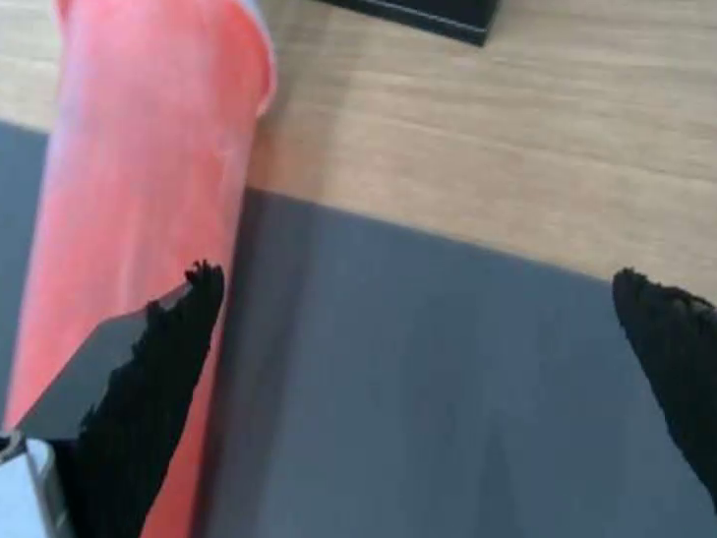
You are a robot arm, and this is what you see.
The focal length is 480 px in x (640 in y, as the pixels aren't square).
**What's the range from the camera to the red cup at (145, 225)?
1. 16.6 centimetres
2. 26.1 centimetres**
1.

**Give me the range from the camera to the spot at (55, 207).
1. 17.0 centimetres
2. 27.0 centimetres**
1.

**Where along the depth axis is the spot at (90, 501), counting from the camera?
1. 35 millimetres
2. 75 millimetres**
2.

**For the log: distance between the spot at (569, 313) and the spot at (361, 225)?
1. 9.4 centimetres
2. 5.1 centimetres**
1.

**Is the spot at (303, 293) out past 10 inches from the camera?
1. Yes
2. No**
2.

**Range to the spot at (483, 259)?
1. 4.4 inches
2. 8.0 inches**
2.

